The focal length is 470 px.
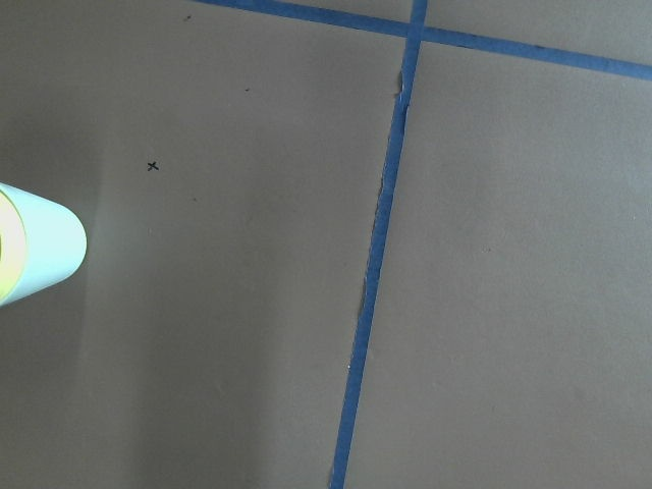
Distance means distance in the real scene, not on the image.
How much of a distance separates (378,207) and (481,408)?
16.2 cm

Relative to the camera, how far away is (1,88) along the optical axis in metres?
0.329

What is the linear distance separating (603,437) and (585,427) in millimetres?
16

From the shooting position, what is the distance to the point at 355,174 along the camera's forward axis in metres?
0.334

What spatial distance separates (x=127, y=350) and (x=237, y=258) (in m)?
0.102

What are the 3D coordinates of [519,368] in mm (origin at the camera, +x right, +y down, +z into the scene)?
(138, 90, 338)

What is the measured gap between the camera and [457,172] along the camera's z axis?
335 millimetres

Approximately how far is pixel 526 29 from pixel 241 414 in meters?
0.340

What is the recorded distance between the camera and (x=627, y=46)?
1.102 ft

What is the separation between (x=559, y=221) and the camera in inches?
13.26

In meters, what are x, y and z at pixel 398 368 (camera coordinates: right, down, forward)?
(0.051, 0.090, 0.336)

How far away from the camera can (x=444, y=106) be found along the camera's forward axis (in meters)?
0.334

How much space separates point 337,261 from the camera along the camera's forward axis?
13.17 inches

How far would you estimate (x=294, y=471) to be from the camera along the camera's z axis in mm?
336

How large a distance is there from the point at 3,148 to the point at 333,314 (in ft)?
0.852

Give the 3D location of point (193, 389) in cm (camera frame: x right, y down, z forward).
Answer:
(-9.5, 10.4, 33.4)

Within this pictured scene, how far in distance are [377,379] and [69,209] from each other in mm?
248

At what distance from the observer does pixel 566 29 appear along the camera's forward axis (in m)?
0.335
